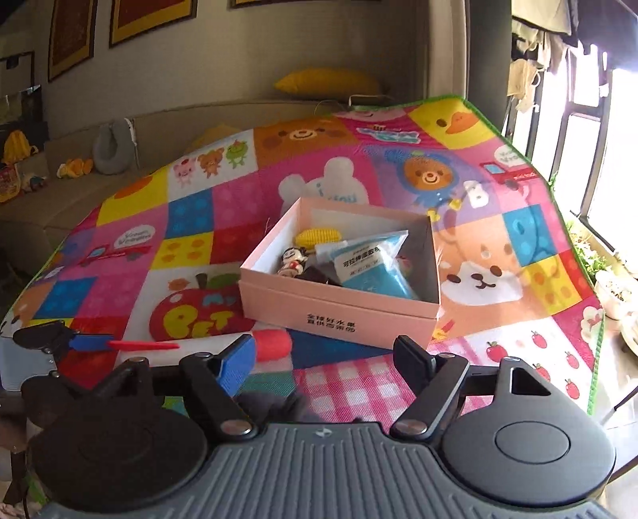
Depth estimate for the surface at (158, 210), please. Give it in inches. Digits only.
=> 20.2
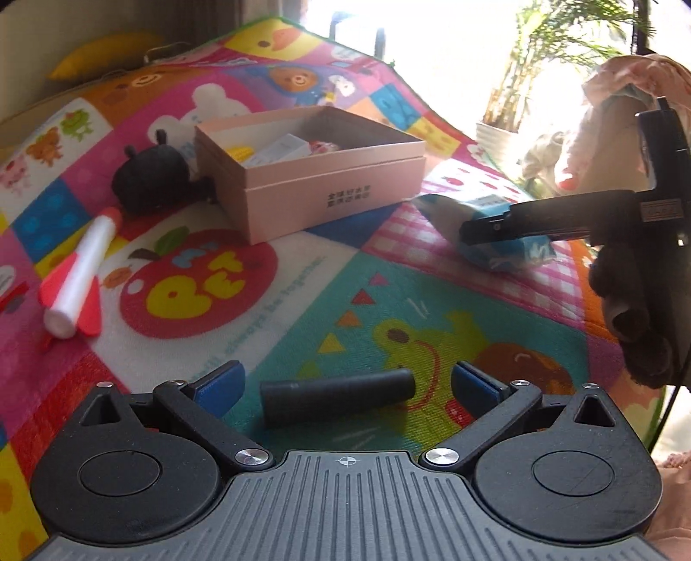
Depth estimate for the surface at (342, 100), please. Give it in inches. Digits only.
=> 19.5
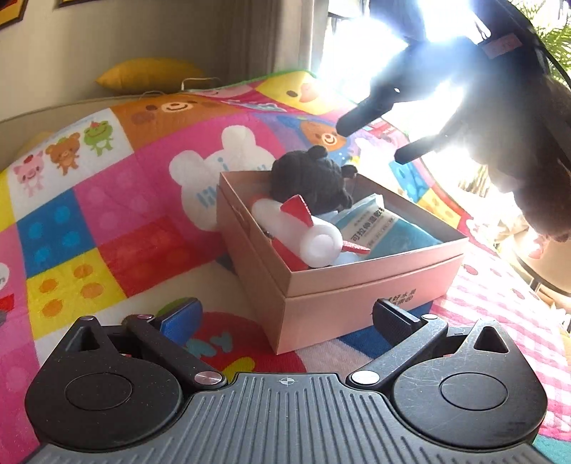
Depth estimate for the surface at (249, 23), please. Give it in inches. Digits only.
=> 25.3
